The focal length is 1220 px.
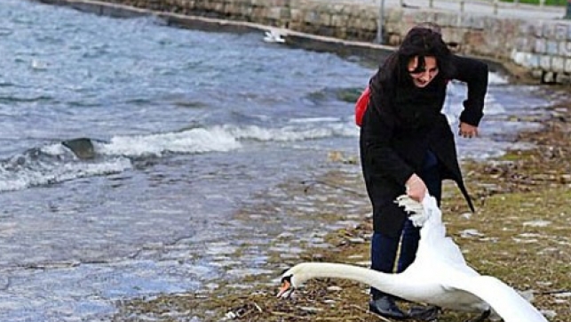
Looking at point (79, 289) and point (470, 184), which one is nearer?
point (79, 289)

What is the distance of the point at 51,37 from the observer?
31.9 metres

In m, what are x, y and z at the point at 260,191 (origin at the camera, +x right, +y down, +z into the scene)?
(-0.22, 0.27, 10.92)

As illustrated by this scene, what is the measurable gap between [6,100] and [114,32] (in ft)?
57.3

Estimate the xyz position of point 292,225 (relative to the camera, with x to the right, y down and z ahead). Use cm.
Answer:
(5, 49, 930)

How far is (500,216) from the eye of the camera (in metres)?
9.08

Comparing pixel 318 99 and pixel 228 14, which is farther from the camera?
pixel 228 14

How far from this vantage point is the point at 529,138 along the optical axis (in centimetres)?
1524

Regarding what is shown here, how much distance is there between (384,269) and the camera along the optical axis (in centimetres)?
608

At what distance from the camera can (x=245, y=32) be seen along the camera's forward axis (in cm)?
3488

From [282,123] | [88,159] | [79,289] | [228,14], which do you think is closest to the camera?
[79,289]

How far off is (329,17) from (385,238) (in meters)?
27.5

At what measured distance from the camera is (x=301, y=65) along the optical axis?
26752 millimetres

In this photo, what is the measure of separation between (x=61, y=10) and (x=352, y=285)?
3722 cm

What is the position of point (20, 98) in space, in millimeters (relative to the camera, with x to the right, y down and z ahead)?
(-3931, -929, 18220)

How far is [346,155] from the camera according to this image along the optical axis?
13.6 metres

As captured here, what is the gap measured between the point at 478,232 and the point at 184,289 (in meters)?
2.36

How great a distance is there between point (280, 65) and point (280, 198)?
52.6ft

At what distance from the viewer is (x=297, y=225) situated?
9.29m

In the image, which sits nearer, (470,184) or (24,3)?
(470,184)

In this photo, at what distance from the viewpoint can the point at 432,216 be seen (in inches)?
226

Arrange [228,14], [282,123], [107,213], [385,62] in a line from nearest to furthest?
[385,62] < [107,213] < [282,123] < [228,14]

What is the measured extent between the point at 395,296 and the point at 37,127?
407 inches
